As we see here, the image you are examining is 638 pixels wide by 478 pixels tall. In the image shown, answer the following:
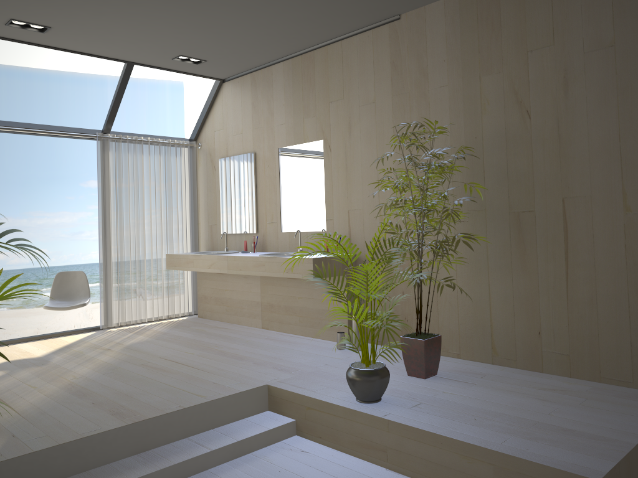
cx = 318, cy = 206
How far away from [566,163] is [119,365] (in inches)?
141

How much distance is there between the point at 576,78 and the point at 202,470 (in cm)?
325

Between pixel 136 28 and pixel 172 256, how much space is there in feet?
8.38

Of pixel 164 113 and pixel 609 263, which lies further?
pixel 164 113

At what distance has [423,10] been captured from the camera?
4.38 meters

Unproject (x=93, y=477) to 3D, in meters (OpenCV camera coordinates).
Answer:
(-1.12, 1.35, 2.73)

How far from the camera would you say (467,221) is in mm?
4106

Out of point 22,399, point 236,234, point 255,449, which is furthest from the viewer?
point 236,234

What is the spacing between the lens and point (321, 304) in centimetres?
502

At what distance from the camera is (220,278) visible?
6.18 meters

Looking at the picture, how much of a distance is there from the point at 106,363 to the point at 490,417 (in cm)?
298

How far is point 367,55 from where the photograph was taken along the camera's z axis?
4.80m

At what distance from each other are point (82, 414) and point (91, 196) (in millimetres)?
13338

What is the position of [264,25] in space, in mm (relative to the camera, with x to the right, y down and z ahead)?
(-462, -1535, 4678)

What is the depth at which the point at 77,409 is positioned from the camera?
10.7 ft

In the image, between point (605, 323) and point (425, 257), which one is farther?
point (425, 257)

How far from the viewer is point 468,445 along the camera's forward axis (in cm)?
258

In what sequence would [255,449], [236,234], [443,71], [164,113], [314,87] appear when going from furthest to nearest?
[164,113] > [236,234] > [314,87] > [443,71] > [255,449]

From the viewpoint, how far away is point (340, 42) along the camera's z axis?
5038mm

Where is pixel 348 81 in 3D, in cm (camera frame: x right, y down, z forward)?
(27, -112, 497)

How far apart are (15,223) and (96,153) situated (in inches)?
109

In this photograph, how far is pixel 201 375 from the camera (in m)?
3.92
